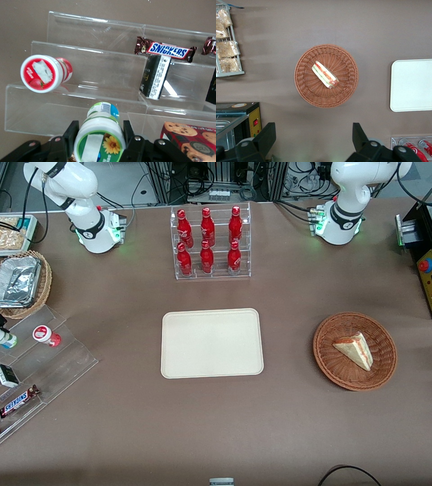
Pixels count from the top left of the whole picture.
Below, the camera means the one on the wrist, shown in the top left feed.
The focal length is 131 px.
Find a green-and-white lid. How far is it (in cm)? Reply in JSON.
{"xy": [99, 143], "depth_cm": 12.6}
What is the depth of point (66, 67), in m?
0.23
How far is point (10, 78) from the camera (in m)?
0.35
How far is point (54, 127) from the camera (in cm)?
21.8
